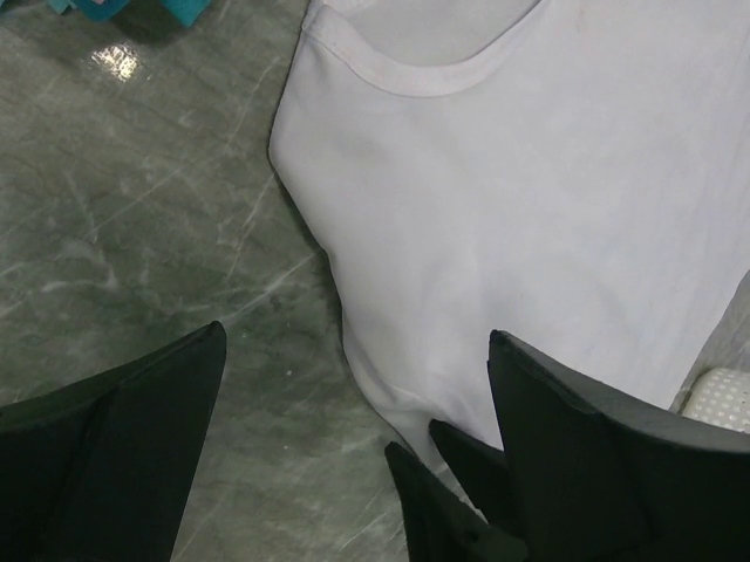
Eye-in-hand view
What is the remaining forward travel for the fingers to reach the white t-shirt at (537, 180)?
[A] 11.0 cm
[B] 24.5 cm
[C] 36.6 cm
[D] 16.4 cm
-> [D]
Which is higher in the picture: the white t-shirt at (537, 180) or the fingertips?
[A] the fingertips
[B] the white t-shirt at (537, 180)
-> [B]
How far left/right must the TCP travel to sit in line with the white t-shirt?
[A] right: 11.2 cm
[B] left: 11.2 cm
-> [A]
